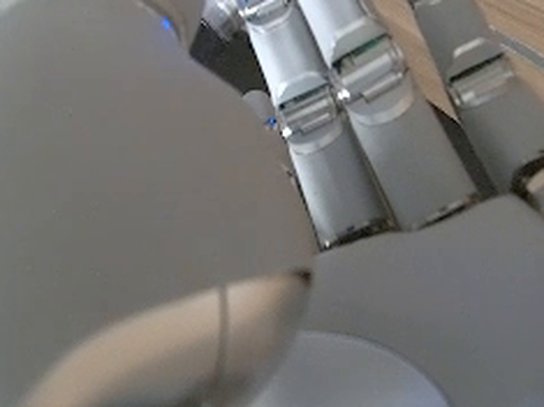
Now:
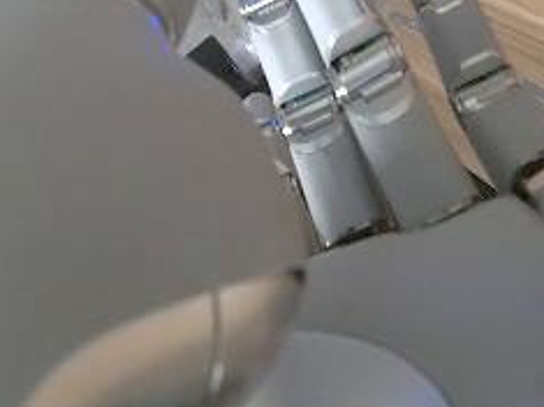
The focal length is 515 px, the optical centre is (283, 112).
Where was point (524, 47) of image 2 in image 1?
[495, 1]
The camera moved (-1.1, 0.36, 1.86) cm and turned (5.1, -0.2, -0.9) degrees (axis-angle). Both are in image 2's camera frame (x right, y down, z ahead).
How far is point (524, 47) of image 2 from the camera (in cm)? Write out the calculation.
Same point in image 1: (495, 1)
Lens distortion: small, but non-square pixels can throw off triangulation
Depth by eye: about 35.1 cm
